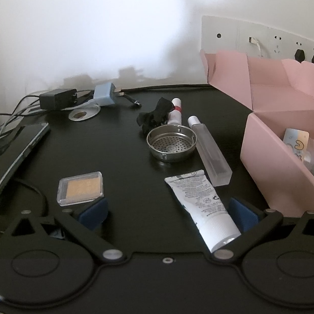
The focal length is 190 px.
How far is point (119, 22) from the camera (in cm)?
30.2
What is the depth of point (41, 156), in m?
0.21
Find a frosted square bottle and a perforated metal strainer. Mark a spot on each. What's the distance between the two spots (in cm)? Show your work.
Frosted square bottle: pixel (209, 151), depth ≈ 18.8 cm
Perforated metal strainer: pixel (172, 146), depth ≈ 21.7 cm
Offset across the image ≈ 3.8 cm
Depth offset = 21.7 - 18.8 = 2.9 cm
Total distance = √(offset across the image² + depth offset²) = √(3.8² + 2.9²) = 4.8 cm
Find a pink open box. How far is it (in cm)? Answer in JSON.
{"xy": [269, 154], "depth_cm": 14.1}
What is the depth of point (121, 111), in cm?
29.6
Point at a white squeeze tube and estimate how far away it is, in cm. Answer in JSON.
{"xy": [199, 204], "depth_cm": 14.2}
